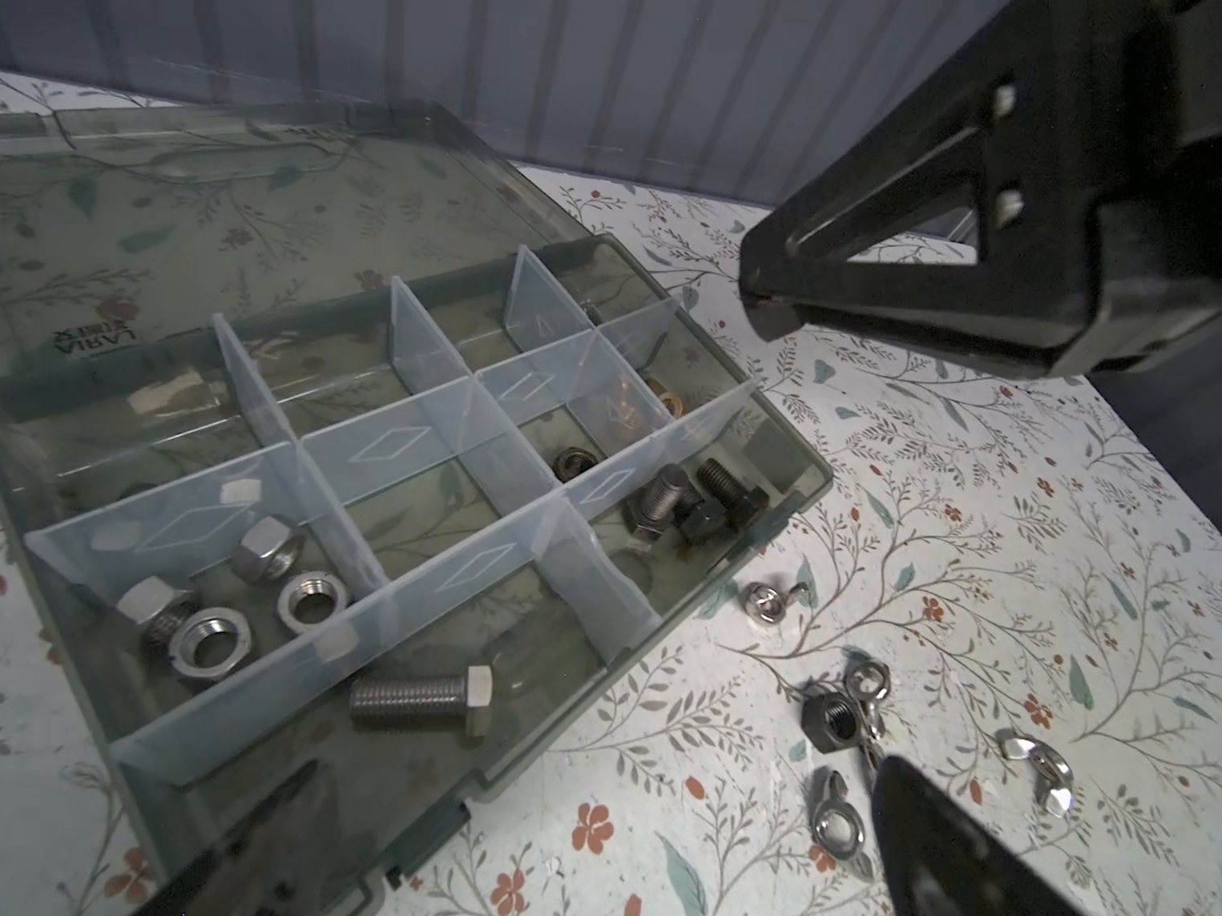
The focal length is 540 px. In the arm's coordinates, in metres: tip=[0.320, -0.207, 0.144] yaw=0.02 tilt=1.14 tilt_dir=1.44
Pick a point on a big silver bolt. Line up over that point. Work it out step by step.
Big silver bolt: pixel (387, 703)
Going straight down, the gripper lands at: (490, 853)
Error right in the image ≈ -0.044 m
Error up in the image ≈ 0.039 m
Image right, in the arm's axes = (cos(yaw), sin(yaw)) = (cos(0.02), sin(0.02)) = (1.000, 0.020)
Image up, in the arm's axes = (-sin(yaw), cos(yaw)) = (-0.020, 1.000)
Move = error right × image right + error up × image up = -0.044 × (1.000, 0.020) + 0.039 × (-0.020, 1.000) = (-0.045, 0.038) m
New position = tip + move = (0.320, -0.207) + (-0.045, 0.038) = (0.275, -0.169) m
Distance to move = √((-0.045)² + 0.038²) = 0.059 m
Lined up to begin with (within 0.02 m)? 0.059 ≥ 0.02, so no
